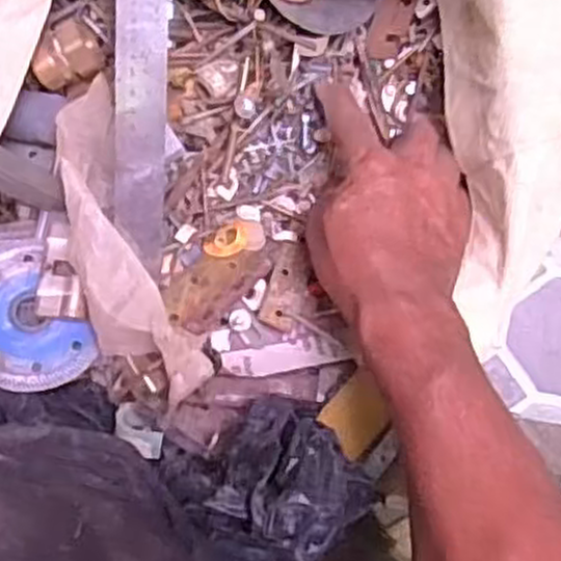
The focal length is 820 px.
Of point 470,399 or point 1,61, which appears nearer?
point 470,399

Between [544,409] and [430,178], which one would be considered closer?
[430,178]

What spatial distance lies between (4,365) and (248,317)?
151 mm

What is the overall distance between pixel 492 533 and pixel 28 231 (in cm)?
33.5

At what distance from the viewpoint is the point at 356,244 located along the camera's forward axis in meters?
0.449

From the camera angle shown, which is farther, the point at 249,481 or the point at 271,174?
the point at 271,174

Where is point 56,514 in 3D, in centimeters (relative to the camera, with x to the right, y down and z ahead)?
(-9.8, 10.2, 36.8)

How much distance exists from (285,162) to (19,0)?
0.200 meters

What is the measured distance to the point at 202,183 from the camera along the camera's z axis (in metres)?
0.536

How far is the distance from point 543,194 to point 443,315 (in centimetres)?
12.1

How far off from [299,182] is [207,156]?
0.228 feet

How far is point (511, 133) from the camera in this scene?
1.522 ft

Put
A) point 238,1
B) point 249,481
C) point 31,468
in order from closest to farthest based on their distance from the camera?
1. point 31,468
2. point 249,481
3. point 238,1

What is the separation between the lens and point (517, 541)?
1.183ft

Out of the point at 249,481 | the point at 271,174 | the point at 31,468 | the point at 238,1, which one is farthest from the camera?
the point at 271,174

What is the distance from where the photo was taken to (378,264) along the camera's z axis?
1.452 feet

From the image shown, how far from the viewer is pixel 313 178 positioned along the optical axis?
563mm

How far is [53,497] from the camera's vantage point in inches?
14.73

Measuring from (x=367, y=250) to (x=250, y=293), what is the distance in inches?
4.76

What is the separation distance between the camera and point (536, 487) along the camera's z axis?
14.98 inches

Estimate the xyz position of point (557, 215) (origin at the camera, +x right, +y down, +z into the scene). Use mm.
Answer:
(180, -42, 528)

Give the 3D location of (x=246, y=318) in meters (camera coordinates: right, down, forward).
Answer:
(-0.022, 0.024, 0.526)

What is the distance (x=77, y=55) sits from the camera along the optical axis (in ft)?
1.677
